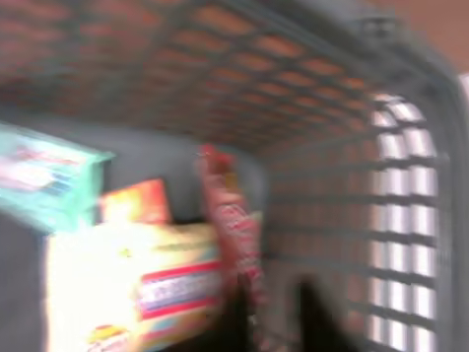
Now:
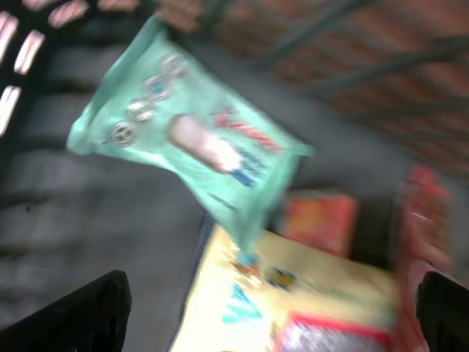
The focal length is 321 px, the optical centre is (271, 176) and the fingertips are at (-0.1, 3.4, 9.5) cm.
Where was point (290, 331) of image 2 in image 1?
[146, 288]
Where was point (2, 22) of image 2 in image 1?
out of view
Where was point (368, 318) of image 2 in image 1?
[202, 257]
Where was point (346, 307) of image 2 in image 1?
[182, 256]
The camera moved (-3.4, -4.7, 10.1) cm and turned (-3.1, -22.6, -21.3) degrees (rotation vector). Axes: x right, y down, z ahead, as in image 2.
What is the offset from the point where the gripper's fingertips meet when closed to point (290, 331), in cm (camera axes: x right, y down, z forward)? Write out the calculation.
Same point in image 1: (146, 288)
Lens distortion: small
Corrected for the turn = (146, 288) rotated by (3.1, 22.6, 21.3) degrees = (251, 235)
Disparity in y = 235 − 331 = -96 px
Pixels from centre = 235 − 176 = 59 px
Depth = (focal length × move down − pixels from centre × move ahead) ÷ disparity = (321 × (-4.7) − 59 × 10.1) ÷ (-96) = (-1508.7 − 595.9) ÷ (-96) = -2104.6 ÷ (-96) = 21.9 cm
Right of the camera = (x − centre x) × depth ÷ focal length = (290 − 271) × 21.9 ÷ 321 = 1.3 cm
Down from the camera = (y − centre y) × depth ÷ focal length = (331 − 176) × 21.9 ÷ 321 = 10.6 cm
Offset = (right, down, depth) − fingertips = (1.3, 10.6, 21.9) − (-0.1, 3.4, 9.5) = (1.4, 7.2, 12.4) cm
Between the fingers? no
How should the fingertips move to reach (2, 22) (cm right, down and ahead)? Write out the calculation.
Same point in image 1: out of view, so can't triangulate
Estimated depth ≈ 13.2 cm
Right of the camera ≈ -11.2 cm
Down from the camera ≈ -6.4 cm
Offset = (right, down, depth) − fingertips = (-11.2, -6.4, 13.2) − (-0.1, 3.4, 9.5) = (-11.1, -9.8, 3.7) cm
Between the fingers? no
